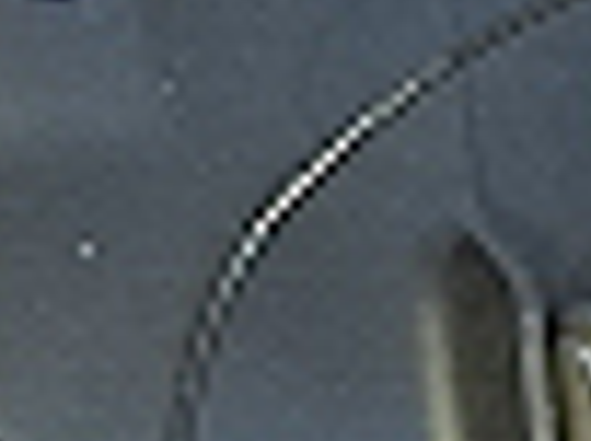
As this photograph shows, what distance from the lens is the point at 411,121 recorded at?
1.564ft

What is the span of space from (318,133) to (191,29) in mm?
68

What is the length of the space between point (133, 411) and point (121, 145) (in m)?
0.108

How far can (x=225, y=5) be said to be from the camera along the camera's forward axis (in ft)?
1.557

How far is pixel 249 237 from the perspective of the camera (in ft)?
1.443

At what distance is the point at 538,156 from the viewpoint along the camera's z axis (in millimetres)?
518

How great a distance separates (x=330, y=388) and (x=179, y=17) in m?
0.170

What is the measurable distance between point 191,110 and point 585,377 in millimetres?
197

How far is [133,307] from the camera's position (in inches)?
16.80

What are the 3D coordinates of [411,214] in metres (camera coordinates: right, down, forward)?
(0.051, -0.003, 0.461)

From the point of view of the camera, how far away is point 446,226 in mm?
463

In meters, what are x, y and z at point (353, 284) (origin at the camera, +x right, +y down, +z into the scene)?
(0.025, 0.027, 0.446)

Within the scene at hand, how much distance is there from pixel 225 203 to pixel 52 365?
94 mm

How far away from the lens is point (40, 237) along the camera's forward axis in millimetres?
429

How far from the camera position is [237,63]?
1.532ft

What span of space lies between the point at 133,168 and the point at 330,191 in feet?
0.264

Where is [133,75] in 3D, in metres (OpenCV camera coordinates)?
(-0.064, -0.058, 0.456)

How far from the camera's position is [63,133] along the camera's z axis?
443 millimetres
